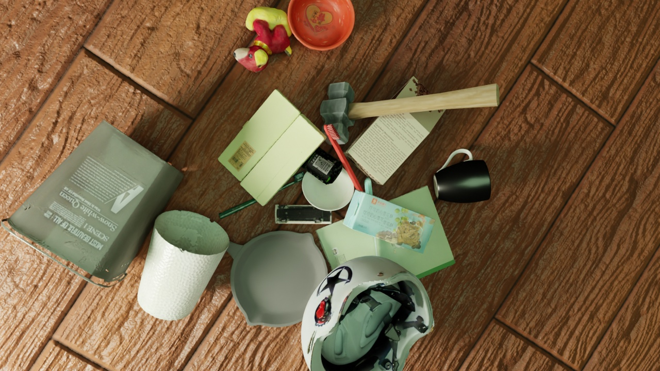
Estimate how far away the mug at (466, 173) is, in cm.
96.9
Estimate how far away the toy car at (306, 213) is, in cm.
94.4
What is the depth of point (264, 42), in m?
0.878
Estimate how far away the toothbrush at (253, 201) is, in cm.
94.1
